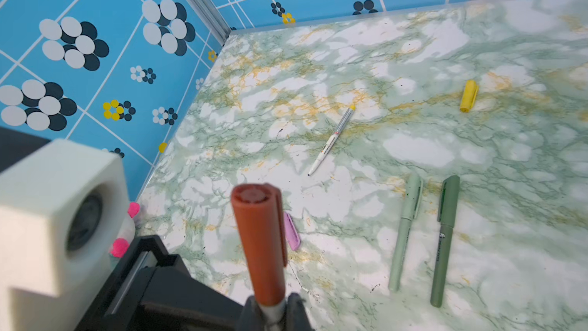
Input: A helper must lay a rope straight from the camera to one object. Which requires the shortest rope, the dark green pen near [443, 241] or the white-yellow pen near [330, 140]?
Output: the dark green pen
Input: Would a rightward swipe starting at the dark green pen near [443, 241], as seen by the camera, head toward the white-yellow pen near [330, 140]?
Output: no
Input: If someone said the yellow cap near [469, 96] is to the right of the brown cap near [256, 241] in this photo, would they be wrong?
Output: no
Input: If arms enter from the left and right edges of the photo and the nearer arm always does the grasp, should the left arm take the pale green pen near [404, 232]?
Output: no
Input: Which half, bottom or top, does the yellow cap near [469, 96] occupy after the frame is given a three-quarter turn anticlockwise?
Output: bottom
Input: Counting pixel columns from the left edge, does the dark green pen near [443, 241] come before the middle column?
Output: no
